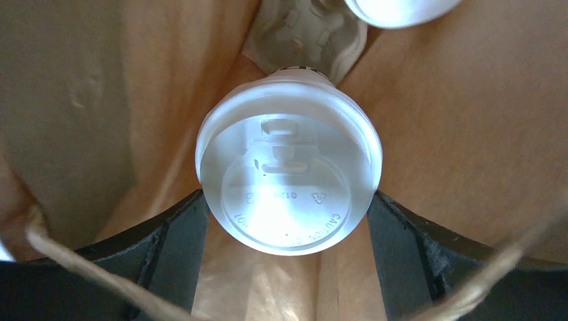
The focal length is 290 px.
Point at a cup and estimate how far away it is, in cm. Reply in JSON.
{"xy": [289, 152], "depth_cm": 11.3}
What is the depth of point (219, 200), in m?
0.129
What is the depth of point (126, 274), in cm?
7.1
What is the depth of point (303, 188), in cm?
12.1
